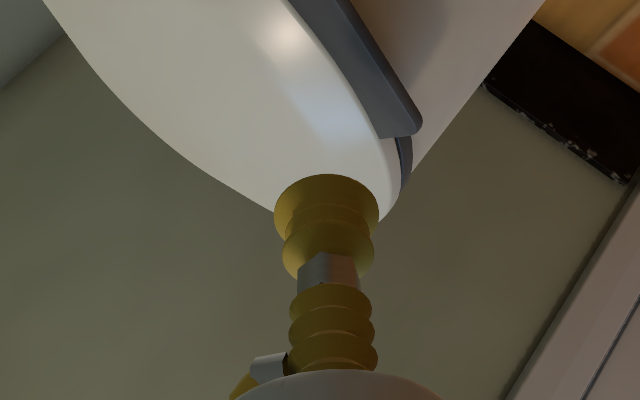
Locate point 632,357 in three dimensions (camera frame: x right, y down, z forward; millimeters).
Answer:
(291, 147, 490)

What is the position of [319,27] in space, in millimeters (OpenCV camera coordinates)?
(0, -55, 169)

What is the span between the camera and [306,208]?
0.374 feet

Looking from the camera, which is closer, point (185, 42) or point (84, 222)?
point (185, 42)

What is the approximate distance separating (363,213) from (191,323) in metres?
0.380

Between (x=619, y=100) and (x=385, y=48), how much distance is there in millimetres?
462

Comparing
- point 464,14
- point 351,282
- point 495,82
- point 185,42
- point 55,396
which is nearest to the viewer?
point 351,282

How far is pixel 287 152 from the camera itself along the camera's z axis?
21.9cm

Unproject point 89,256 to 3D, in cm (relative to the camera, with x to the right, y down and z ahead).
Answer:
(-20.7, 5.1, 47.2)

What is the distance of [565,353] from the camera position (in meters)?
0.470

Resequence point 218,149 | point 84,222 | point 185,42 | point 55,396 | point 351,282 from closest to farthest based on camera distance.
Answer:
point 351,282 < point 185,42 < point 218,149 < point 55,396 < point 84,222

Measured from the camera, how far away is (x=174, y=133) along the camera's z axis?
27.2 centimetres

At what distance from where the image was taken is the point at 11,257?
466mm

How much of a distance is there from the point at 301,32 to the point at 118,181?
0.371m

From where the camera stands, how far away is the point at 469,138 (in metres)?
0.537

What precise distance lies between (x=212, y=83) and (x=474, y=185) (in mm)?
376

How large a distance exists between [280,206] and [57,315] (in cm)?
41.2

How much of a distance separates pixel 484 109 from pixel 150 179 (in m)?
0.343

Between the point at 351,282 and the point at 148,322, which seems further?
the point at 148,322

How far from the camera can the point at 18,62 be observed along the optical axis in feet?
1.663

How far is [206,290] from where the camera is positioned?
1.549 ft

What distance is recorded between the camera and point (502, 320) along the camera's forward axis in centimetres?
48.7

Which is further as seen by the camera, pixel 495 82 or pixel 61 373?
pixel 495 82
